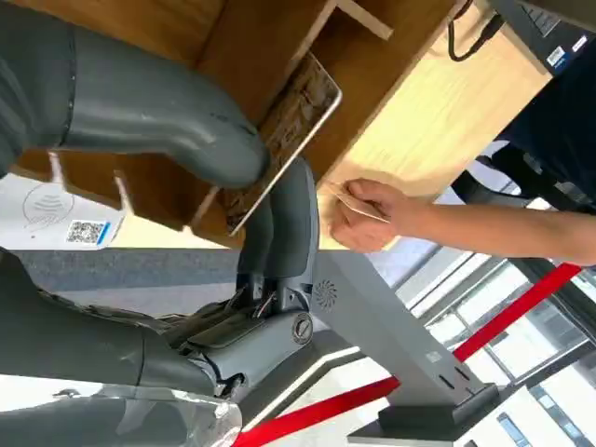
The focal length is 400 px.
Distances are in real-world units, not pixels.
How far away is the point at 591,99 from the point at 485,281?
3.31m

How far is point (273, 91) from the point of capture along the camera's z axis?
13.5 cm

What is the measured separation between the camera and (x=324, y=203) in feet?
1.44

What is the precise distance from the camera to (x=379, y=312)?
1195mm

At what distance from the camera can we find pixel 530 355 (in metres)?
3.18

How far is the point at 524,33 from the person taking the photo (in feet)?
1.24

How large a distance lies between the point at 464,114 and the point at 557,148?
0.35 meters

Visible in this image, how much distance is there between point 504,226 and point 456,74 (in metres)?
0.23

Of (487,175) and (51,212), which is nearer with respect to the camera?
(51,212)

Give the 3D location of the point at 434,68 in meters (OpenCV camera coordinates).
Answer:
(0.119, -0.137, 0.364)

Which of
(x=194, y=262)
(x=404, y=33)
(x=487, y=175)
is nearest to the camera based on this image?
(x=404, y=33)

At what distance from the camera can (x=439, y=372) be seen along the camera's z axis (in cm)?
108.9

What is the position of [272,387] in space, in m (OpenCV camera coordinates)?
(-0.201, 1.259, 3.063)

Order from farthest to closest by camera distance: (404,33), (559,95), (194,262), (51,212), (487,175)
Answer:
(194,262), (487,175), (559,95), (51,212), (404,33)

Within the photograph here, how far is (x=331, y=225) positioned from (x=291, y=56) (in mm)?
358

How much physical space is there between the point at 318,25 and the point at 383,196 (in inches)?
13.32

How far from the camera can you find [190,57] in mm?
183

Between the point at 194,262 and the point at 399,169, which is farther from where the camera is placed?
the point at 194,262

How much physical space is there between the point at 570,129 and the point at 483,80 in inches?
13.37

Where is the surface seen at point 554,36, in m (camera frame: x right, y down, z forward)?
(0.248, -0.182, 0.408)

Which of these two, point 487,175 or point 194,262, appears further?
point 194,262

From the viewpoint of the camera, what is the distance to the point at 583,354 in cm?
277.2

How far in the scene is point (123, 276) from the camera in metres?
1.51
